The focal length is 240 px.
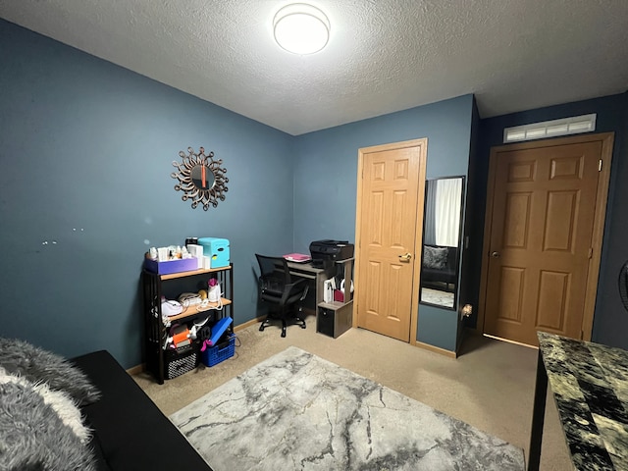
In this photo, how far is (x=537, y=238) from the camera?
2586 millimetres

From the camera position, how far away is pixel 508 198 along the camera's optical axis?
270 cm

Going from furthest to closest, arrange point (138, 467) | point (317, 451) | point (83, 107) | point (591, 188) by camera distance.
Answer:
point (591, 188) → point (83, 107) → point (317, 451) → point (138, 467)

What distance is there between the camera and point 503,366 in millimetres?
2275

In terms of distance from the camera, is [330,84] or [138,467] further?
[330,84]

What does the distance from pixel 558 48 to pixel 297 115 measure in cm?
215

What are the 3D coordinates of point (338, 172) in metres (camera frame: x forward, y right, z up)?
(3.13, 0.31, 0.81)

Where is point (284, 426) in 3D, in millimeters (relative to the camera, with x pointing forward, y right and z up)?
(1563, -192, -1222)

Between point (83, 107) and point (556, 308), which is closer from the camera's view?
point (83, 107)

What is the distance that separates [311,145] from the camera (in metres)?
3.35

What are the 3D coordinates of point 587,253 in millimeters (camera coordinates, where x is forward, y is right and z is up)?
(2352, 2632, -175)

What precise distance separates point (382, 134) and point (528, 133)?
1.50 m

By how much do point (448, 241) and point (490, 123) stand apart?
1.54 m

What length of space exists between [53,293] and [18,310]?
0.58ft

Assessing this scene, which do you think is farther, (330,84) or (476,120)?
(476,120)

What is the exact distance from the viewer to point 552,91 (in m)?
2.15

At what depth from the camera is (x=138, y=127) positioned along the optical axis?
2.03 meters

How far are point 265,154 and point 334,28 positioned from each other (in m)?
1.78

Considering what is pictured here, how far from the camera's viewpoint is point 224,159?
8.66ft

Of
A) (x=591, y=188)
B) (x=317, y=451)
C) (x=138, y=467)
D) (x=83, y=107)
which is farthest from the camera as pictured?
(x=591, y=188)

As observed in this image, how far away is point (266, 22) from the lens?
145 cm

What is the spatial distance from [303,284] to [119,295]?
69.6 inches

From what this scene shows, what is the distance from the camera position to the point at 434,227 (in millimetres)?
2469
